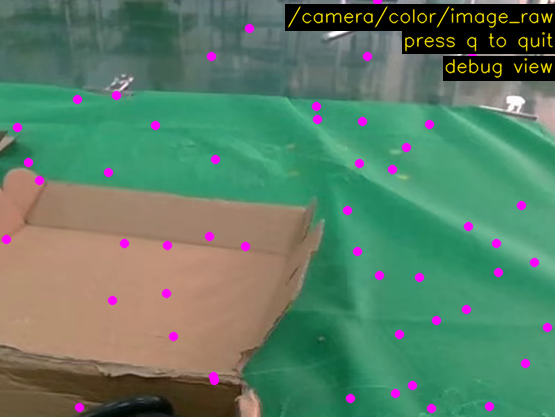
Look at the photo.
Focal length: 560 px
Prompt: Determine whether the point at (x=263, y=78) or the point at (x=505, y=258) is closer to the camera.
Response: The point at (x=505, y=258).

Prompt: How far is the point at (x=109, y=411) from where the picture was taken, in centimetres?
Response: About 23.2 cm.

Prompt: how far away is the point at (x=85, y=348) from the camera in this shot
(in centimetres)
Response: About 27.9 cm.

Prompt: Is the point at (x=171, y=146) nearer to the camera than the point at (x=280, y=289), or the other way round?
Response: The point at (x=280, y=289).

